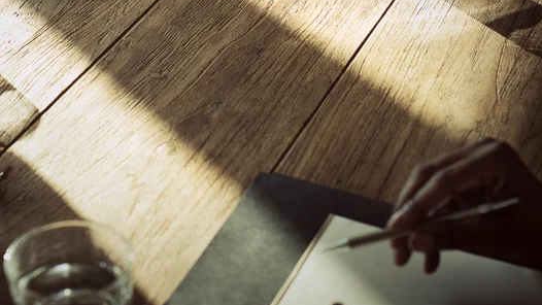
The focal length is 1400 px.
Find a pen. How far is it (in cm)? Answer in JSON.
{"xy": [418, 225], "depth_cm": 99.2}
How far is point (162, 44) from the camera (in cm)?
125.9
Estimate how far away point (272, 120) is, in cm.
116.5
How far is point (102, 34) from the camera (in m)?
1.273
